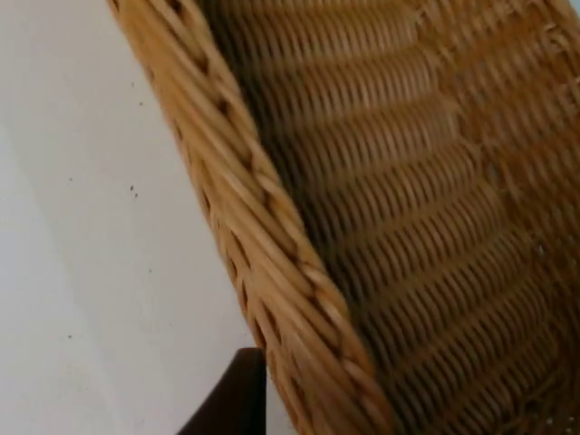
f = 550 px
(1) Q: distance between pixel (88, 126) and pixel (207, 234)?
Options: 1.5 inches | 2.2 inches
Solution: 2.2 inches
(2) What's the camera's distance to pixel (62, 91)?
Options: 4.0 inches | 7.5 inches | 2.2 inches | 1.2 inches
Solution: 7.5 inches
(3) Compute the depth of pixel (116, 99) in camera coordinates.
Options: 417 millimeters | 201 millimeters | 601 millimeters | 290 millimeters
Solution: 201 millimeters
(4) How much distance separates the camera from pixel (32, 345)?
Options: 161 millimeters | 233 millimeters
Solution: 161 millimeters
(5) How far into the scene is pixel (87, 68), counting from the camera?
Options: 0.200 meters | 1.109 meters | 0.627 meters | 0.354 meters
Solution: 0.200 meters
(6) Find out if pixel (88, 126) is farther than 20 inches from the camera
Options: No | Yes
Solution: No
